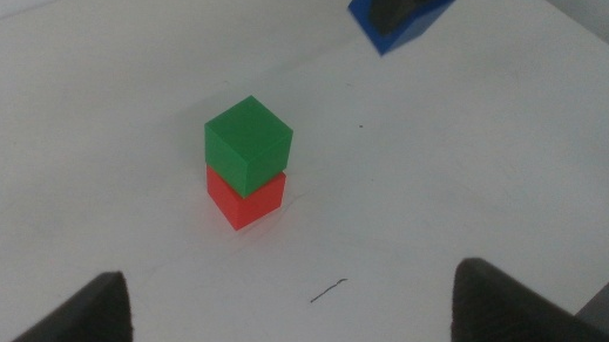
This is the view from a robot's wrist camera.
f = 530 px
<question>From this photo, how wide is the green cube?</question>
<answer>Approximately 67 mm.</answer>
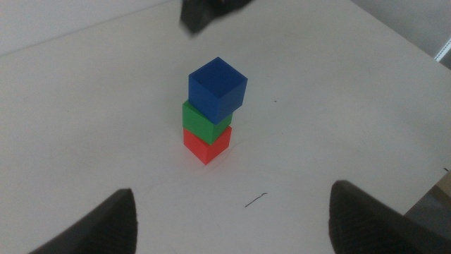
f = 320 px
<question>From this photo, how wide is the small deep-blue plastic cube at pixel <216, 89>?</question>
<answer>Approximately 73 mm.</answer>
